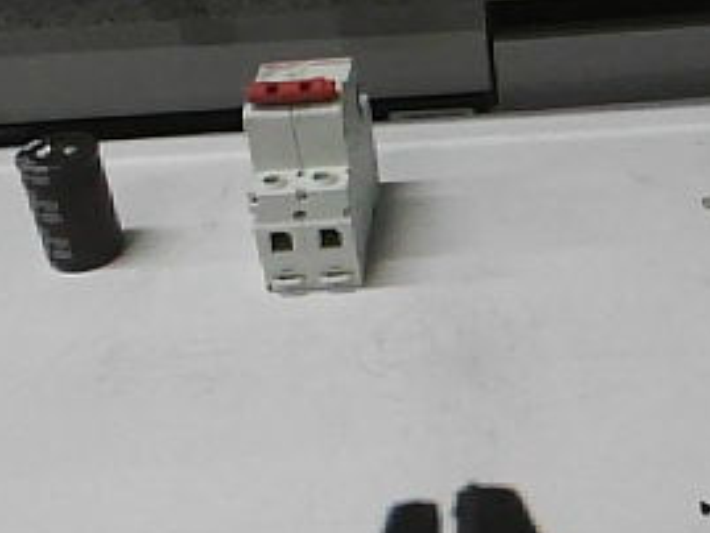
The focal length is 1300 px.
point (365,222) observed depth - 48.2 cm
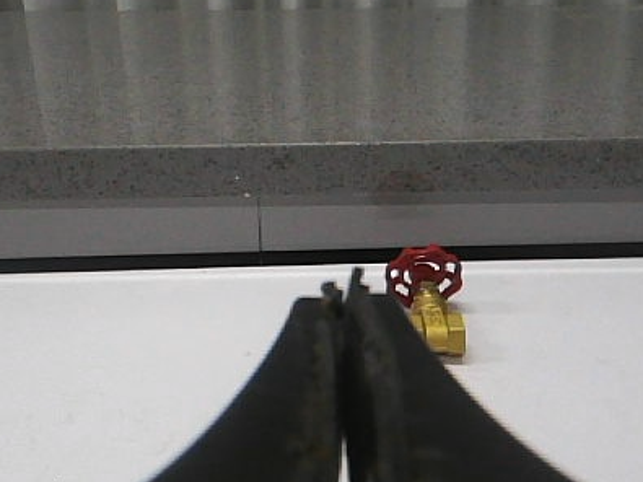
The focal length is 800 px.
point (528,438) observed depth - 42.7 cm
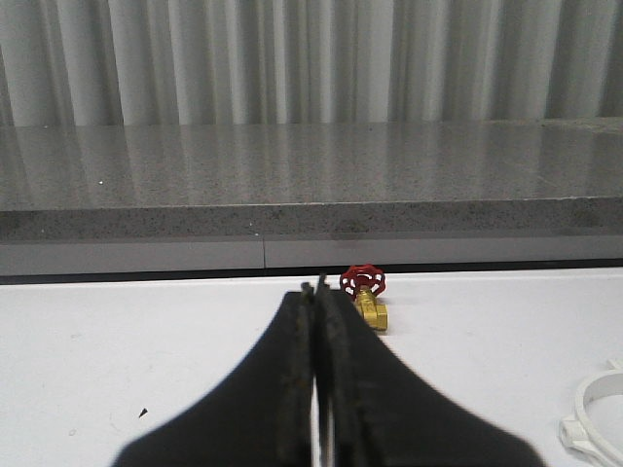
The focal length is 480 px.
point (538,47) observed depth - 109.9 cm
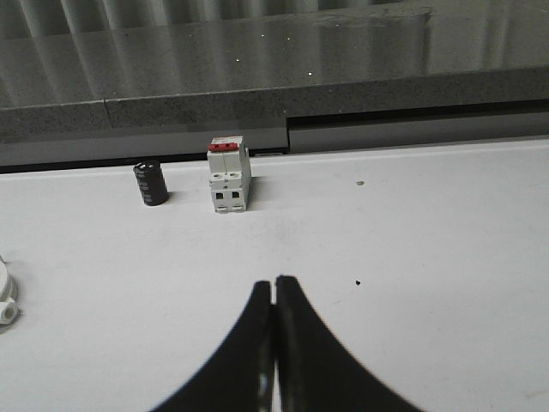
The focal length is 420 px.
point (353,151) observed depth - 56.3 cm
